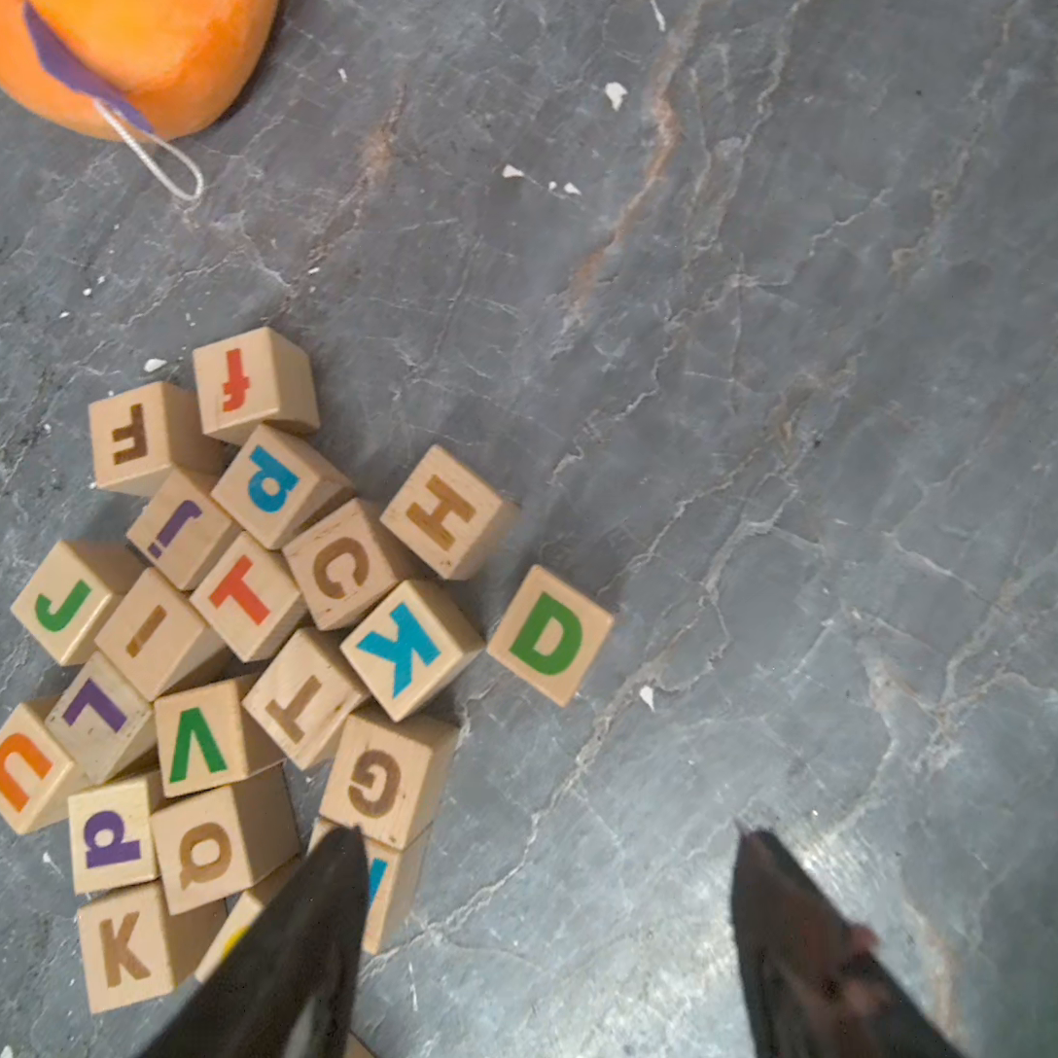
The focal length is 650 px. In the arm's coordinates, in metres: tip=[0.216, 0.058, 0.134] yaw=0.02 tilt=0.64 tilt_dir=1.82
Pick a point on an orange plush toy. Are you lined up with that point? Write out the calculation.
Orange plush toy: pixel (107, 4)
Going straight down, the gripper lands at: (628, 710)
Offset right in the image ≈ -0.150 m
Offset up in the image ≈ 0.199 m
Image right, in the arm's axes = (cos(yaw), sin(yaw)) = (cos(0.02), sin(0.02)) = (1.000, 0.020)
Image up, in the arm's axes = (-sin(yaw), cos(yaw)) = (-0.020, 1.000)
Move = offset right * image right + offset up * image up = -0.150 * (1.000, 0.020) + 0.199 * (-0.020, 1.000) = (-0.154, 0.196) m
New position = tip + move = (0.216, 0.058) + (-0.154, 0.196) = (0.062, 0.254) m
Length of the move = sqrt((-0.154)^2 + 0.196^2) = 0.249 m
Lined up (within 0.02 m)? 0.249 >= 0.02, so no
